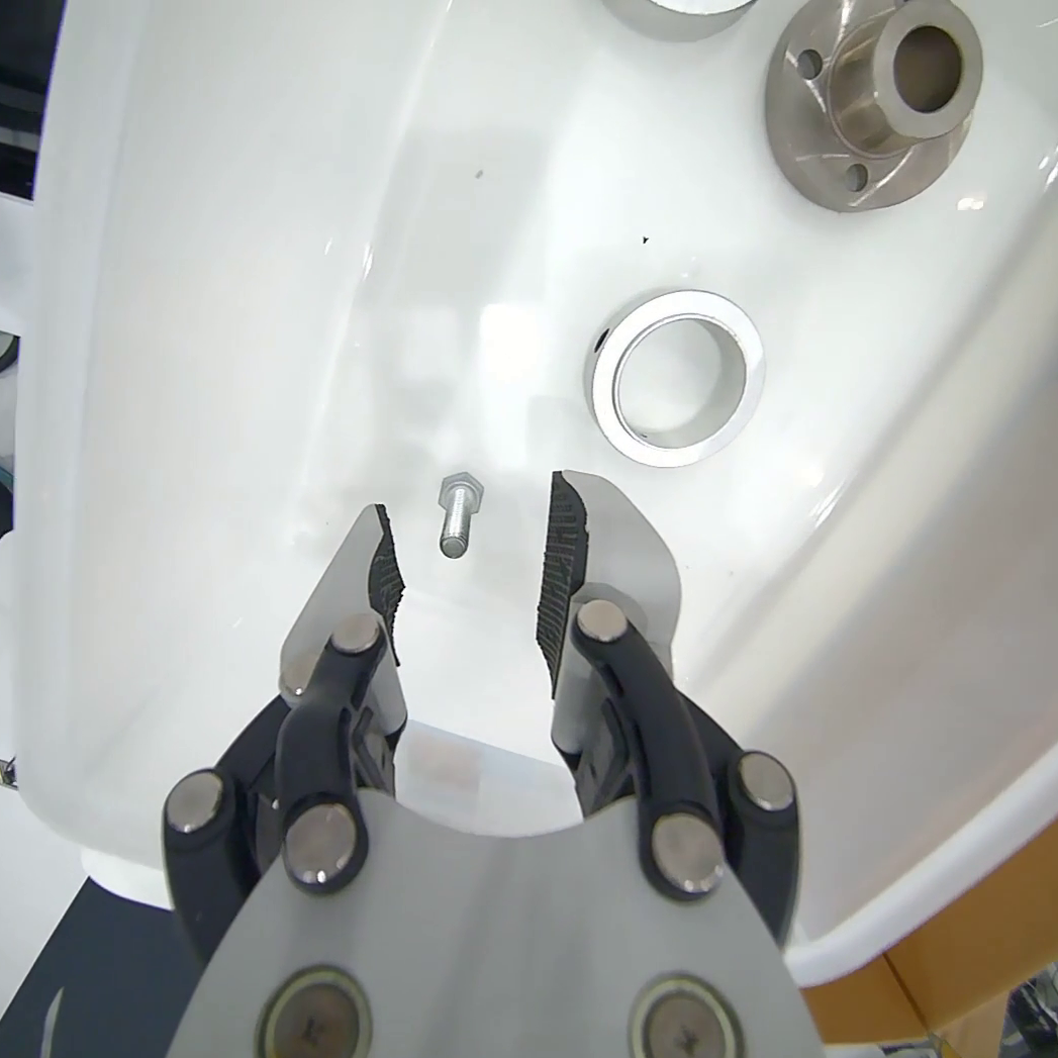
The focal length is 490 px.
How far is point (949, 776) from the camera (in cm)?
10.8
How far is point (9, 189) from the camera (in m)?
0.398
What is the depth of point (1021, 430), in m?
0.144
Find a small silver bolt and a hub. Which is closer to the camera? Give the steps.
Small silver bolt: pixel (459, 512), depth: about 15.0 cm
Hub: pixel (872, 111), depth: about 9.9 cm
Comparison: 9.9 < 15.0
Answer: hub
